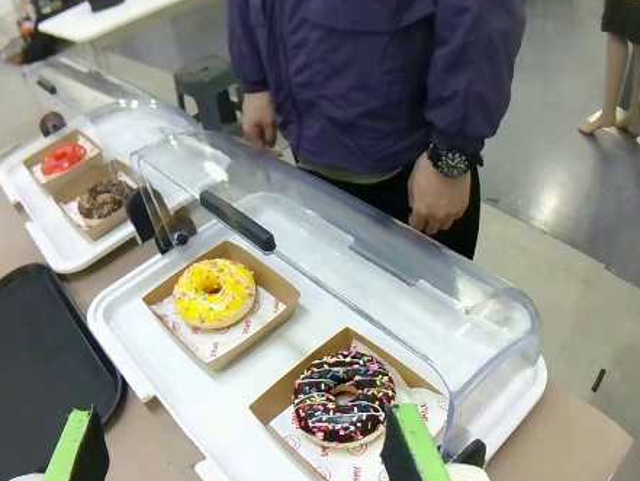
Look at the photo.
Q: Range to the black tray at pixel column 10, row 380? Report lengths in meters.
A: About 0.559 m.
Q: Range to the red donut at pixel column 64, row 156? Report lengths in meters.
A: About 0.882 m.
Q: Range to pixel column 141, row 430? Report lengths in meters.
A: About 0.494 m.
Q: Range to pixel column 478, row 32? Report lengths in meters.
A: About 0.518 m.
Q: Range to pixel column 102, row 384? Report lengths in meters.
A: About 0.542 m.
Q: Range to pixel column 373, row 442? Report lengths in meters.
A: About 0.448 m.
